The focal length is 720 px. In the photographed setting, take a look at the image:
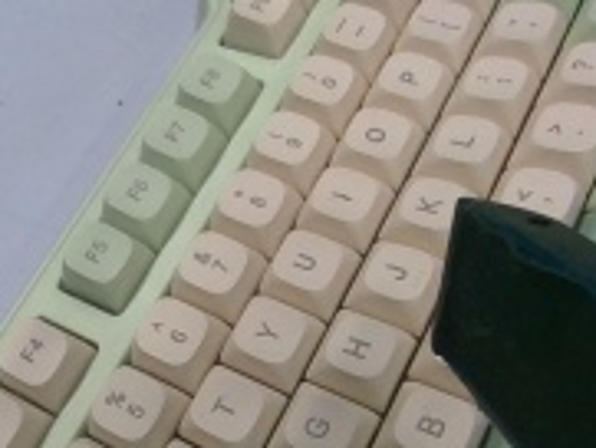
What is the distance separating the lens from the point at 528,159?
0.17m

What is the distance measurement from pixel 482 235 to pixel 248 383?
7.0 cm

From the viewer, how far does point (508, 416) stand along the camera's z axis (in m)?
0.10

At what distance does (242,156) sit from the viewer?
0.19 m

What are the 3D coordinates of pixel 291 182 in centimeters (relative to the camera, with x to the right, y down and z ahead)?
(-0.3, -1.0, 17.8)

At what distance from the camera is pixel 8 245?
0.729 ft

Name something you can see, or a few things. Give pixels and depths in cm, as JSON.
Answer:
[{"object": "keyboard", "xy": [304, 324], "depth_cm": 15.8}]

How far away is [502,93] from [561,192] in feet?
0.10

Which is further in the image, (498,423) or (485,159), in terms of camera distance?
(485,159)

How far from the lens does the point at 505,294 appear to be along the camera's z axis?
9.5cm

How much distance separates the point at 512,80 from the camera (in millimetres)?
186

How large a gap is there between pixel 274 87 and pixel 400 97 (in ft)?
0.11

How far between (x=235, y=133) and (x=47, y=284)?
63mm

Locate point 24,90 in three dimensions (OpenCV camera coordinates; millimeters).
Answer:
(-104, -51, 262)

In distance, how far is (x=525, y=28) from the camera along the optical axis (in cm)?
19.4

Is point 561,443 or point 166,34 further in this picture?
point 166,34

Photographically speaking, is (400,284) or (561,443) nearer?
(561,443)

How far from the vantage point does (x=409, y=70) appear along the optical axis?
0.19 meters
